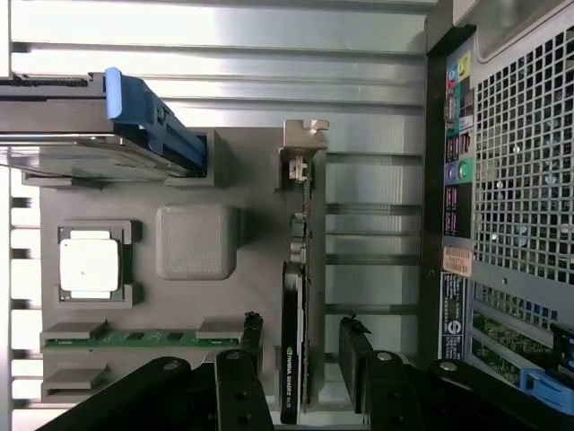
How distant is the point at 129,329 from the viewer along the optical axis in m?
0.270

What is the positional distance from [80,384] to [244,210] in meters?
0.171

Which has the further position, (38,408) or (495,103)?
(38,408)

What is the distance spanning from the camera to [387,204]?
0.920 ft

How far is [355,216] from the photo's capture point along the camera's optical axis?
0.281 m

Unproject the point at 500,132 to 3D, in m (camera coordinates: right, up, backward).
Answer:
(0.122, 0.049, -0.199)

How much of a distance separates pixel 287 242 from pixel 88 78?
181 mm

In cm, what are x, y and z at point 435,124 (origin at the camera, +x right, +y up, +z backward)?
(11.2, 7.1, -26.3)

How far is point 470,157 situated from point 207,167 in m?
0.172

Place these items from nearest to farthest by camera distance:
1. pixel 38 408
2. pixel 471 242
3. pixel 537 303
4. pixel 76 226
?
pixel 537 303, pixel 471 242, pixel 76 226, pixel 38 408

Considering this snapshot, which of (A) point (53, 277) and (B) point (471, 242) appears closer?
(B) point (471, 242)

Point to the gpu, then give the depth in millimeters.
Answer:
(295, 305), 199 millimeters

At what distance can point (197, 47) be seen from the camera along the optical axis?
0.274 meters

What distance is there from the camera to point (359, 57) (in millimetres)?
277

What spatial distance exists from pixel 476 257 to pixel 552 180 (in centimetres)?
7.6

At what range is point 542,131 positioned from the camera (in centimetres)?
16.7

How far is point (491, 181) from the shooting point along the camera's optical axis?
8.14 inches

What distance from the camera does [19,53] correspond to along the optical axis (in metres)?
0.274
